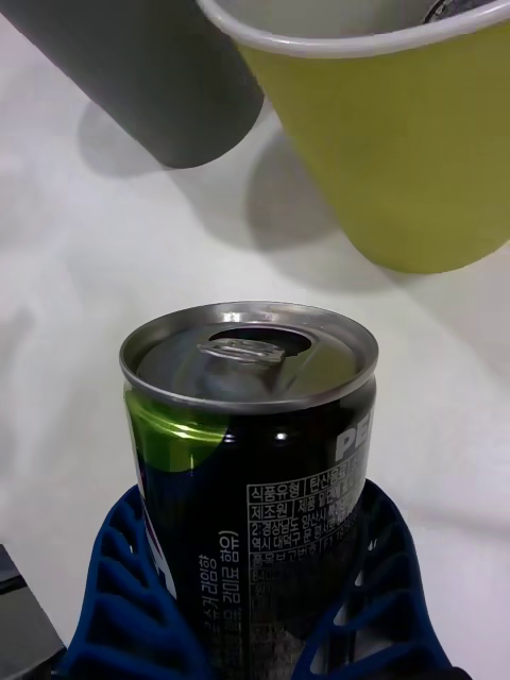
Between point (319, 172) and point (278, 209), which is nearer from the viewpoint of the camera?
point (319, 172)

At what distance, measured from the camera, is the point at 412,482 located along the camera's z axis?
0.954 feet

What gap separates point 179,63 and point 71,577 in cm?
45.7

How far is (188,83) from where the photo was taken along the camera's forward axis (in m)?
0.37

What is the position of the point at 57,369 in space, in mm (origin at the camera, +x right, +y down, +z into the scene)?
(-207, 28, 447)

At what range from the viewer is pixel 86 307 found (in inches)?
18.05

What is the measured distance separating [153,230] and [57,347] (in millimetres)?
167

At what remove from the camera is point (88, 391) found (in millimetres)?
422

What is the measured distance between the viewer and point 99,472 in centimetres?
38.9

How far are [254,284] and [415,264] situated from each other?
0.465 feet

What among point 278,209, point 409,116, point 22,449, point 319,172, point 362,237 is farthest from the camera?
point 22,449

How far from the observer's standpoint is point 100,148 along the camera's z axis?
534 mm

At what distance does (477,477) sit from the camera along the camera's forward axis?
277 millimetres

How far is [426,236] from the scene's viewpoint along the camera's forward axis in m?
0.27

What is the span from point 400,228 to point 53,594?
1.371 ft

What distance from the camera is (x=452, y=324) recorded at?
0.31m

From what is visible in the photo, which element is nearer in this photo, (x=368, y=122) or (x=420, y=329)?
(x=368, y=122)

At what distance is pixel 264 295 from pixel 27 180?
420 mm

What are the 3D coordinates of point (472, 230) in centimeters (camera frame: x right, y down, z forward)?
(14.1, -7.2, 26.4)

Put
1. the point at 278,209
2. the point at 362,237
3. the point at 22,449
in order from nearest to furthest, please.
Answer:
the point at 362,237 < the point at 278,209 < the point at 22,449

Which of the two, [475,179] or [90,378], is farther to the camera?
[90,378]

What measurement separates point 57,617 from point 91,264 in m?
0.35

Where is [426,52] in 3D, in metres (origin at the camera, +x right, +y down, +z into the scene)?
(0.058, -0.095, 0.135)
